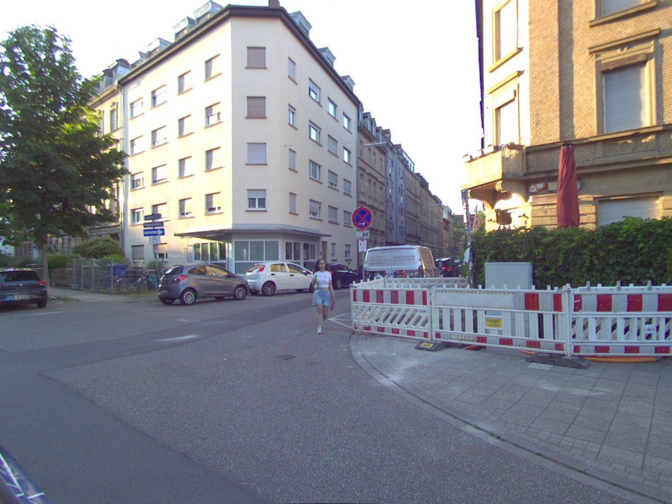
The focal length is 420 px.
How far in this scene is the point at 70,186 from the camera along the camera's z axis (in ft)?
53.4

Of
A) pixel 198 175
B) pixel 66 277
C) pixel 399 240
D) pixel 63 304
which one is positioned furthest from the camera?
pixel 399 240

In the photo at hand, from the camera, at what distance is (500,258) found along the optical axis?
7.88 metres

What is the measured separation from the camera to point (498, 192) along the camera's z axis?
1578 centimetres

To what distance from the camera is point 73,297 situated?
65.1 ft

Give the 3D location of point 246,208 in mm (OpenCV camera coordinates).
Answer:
(-5441, -2557, 25347)

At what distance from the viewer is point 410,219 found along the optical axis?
221 ft

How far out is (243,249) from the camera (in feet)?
83.0

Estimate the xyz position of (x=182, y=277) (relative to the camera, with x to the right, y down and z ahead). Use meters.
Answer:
(-5.47, 0.88, 14.93)

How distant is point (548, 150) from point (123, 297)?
18.4 meters

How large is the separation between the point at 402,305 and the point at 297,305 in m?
6.86

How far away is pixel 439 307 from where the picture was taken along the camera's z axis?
7298 mm

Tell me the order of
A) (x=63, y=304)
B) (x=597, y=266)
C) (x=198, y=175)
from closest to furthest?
(x=597, y=266), (x=63, y=304), (x=198, y=175)

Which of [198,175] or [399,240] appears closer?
[198,175]

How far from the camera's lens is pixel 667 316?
586 cm

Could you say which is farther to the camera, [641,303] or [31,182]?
[31,182]

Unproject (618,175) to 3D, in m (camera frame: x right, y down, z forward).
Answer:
(8.48, -2.23, 12.62)

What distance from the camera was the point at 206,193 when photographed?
27.0 metres

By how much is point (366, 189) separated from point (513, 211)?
94.2 ft

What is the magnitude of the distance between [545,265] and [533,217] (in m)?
7.39

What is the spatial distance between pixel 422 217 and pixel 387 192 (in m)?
28.2

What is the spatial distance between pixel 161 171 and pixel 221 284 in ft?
61.8

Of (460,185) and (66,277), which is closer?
(460,185)
